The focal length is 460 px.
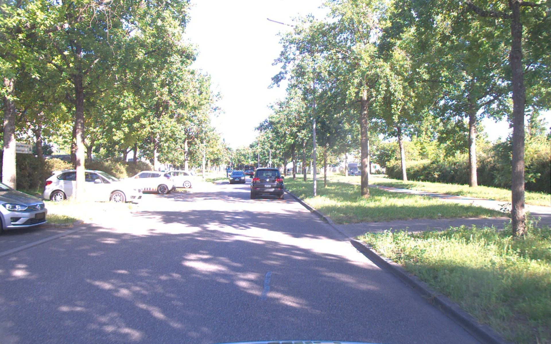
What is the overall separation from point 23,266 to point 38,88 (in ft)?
44.3

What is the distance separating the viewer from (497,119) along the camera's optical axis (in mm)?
30683

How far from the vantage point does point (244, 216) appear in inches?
593

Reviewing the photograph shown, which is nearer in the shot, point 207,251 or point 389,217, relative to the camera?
point 207,251

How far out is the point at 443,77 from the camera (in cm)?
1879

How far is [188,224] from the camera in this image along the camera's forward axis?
12944 mm

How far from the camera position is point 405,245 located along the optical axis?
7.93 m

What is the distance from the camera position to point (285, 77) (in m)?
20.5

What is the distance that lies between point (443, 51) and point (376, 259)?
4.22m

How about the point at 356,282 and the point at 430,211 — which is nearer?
the point at 356,282

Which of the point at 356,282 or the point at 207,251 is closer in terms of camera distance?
the point at 356,282

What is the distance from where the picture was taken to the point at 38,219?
11843 millimetres

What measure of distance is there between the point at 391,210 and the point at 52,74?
1671 centimetres

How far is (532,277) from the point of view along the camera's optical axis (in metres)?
5.53

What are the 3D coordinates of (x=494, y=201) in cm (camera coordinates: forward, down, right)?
(1702, 115, 787)

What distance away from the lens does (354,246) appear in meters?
9.38

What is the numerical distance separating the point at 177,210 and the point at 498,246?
12.9 m

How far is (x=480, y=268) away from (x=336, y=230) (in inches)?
230

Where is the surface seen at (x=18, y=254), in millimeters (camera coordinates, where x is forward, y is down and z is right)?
(8936, 1576, -5048)

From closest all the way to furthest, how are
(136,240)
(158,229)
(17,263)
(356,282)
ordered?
(356,282) < (17,263) < (136,240) < (158,229)

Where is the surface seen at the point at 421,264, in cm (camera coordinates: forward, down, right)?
(679, 134, 208)

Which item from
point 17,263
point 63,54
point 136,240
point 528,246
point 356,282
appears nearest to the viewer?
point 356,282

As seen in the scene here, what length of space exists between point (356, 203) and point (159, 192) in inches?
700
